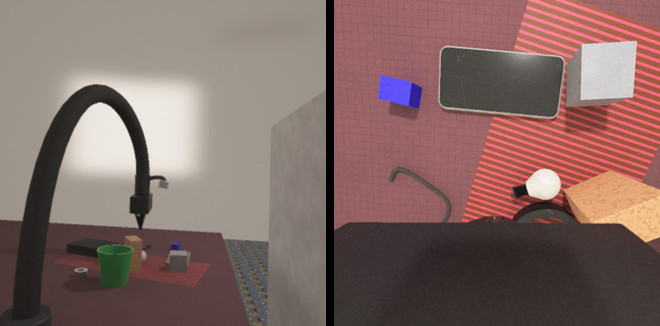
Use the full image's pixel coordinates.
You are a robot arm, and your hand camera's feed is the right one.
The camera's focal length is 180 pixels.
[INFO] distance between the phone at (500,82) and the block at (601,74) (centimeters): 10
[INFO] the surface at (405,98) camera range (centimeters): 21
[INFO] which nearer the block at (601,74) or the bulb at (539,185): block
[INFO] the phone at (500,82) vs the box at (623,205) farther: phone
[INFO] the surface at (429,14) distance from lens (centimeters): 21
